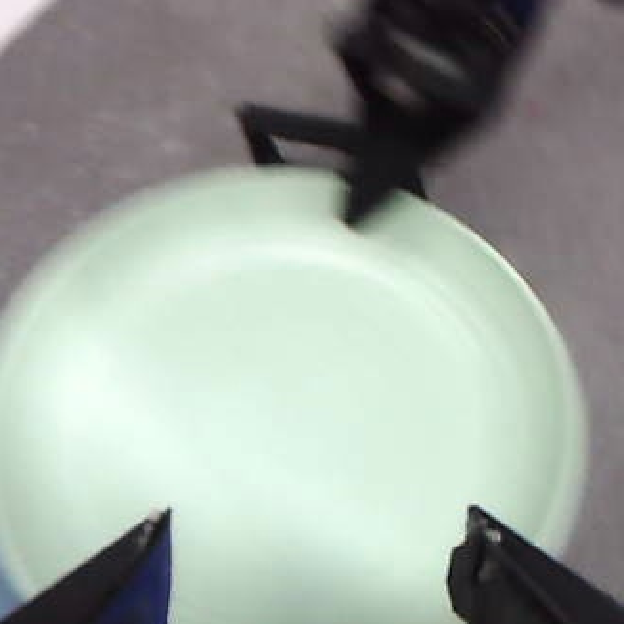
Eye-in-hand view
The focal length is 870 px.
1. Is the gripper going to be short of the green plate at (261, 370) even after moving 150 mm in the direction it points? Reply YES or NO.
YES.
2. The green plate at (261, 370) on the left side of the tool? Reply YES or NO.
YES.
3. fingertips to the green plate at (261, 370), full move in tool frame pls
22 mm left, 52 mm down, 207 mm forward.
